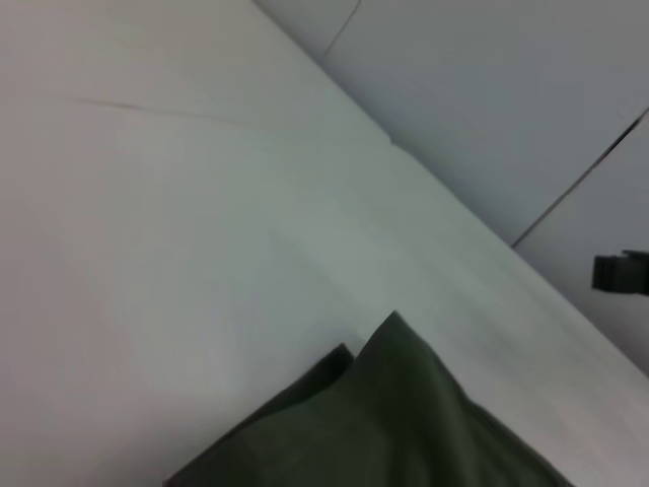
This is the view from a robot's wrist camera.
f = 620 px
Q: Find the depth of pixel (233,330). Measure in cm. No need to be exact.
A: 32cm
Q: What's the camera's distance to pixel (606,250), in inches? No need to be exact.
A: 29in
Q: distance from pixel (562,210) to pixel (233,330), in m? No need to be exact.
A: 0.57m
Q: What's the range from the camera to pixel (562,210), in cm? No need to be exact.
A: 76cm
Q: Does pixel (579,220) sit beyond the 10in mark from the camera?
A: Yes
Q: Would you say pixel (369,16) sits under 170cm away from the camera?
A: Yes
